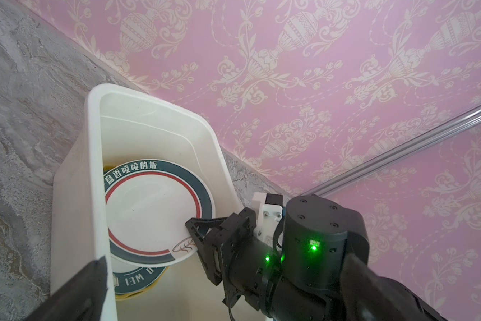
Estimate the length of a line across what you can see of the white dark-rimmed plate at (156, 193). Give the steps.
True size ≈ 15.1 cm
Edge pixels: (156, 159), (164, 265)
Size in the image = √((164 − 156)² + (265 − 159)²) = 106 px
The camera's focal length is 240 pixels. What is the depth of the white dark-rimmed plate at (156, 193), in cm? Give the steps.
Depth = focal length × true size / size in the image = 240 × 15.1 / 106 = 34.2 cm
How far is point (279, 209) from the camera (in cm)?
34.8
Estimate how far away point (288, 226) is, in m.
0.21
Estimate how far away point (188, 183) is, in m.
0.40
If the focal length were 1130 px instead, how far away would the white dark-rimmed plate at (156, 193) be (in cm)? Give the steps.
Depth = focal length × true size / size in the image = 1130 × 15.1 / 106 = 161.0 cm
